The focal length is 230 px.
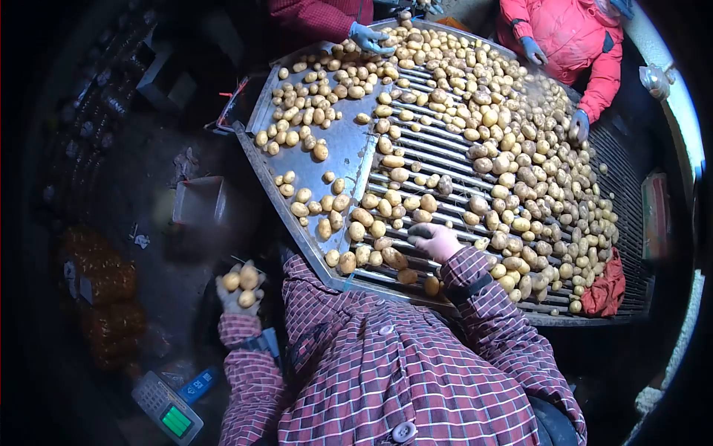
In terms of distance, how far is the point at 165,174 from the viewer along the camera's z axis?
49.28 inches

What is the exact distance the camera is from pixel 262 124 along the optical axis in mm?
633

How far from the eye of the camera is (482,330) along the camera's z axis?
0.32 meters

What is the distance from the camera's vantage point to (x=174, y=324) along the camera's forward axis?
117.7 cm

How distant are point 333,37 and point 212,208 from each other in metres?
0.79

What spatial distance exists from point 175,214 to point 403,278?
93.2 cm

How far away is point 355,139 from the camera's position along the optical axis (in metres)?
0.61

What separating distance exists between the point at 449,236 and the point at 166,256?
6.288ft

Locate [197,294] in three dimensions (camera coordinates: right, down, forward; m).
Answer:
(-1.206, 0.545, 1.259)

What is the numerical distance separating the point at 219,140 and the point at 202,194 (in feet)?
2.70

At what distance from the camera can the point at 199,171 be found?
1309mm

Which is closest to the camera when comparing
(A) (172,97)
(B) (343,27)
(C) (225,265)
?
(B) (343,27)

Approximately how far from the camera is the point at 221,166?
4.364 feet

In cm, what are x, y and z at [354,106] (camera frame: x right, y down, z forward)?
(-2.8, -34.0, 63.4)

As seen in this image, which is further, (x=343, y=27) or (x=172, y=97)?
(x=172, y=97)

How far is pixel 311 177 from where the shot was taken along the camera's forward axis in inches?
23.70

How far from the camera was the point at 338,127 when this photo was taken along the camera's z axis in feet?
2.06

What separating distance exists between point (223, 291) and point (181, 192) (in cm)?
66.6

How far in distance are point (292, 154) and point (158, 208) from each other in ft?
4.83

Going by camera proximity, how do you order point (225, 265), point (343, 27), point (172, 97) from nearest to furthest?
point (343, 27), point (225, 265), point (172, 97)

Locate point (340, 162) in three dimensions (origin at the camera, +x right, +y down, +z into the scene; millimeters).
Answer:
(-65, -152, 604)
